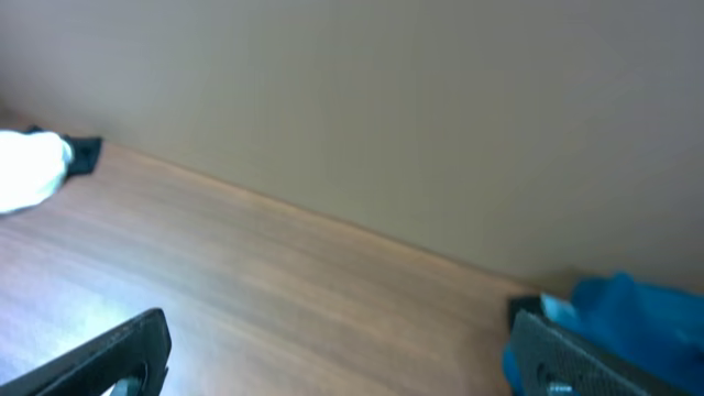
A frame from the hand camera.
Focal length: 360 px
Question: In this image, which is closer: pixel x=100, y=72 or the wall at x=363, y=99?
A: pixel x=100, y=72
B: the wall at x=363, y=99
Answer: B

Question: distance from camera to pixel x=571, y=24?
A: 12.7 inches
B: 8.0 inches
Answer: A

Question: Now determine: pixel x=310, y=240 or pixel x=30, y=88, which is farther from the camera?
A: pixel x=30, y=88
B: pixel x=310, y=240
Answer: A

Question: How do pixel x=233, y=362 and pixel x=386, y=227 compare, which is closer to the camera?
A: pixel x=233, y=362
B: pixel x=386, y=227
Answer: A

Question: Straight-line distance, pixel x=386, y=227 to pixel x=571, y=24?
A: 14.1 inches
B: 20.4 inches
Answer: A

